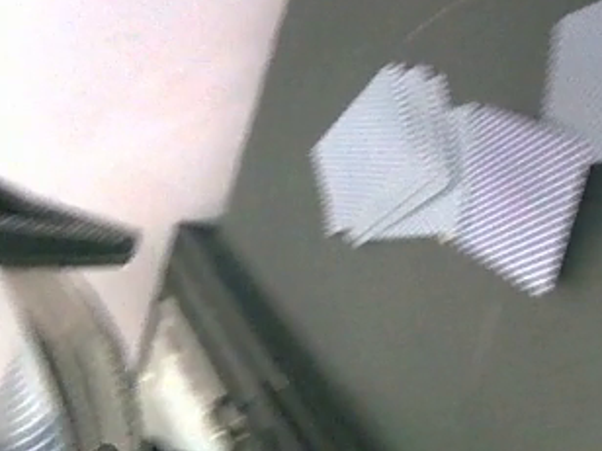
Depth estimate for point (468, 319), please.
Roughly 34.0 centimeters
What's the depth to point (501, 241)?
Roughly 32.0 centimeters
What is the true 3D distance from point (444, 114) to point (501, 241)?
Roughly 8.1 centimeters
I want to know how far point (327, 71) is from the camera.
Roughly 48.2 centimeters
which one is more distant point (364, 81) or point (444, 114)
Point (364, 81)
